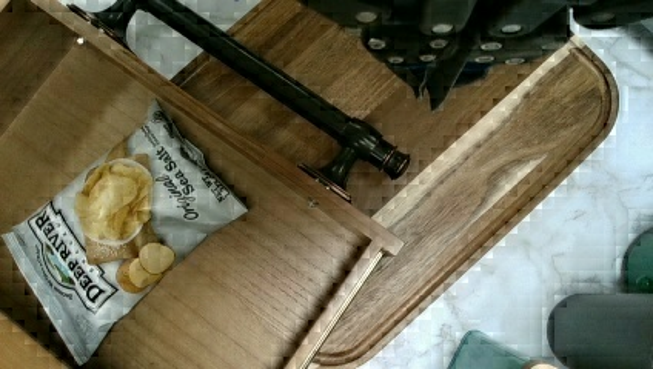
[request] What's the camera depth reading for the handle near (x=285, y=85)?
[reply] 15 inches
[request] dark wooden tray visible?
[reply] Yes
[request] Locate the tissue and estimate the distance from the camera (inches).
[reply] No tissue visible
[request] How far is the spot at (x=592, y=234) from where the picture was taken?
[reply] 17 inches
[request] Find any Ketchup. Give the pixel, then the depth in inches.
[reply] No Ketchup in view
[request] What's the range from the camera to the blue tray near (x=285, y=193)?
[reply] Blue tray not found
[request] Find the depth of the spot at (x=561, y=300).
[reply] 17 inches
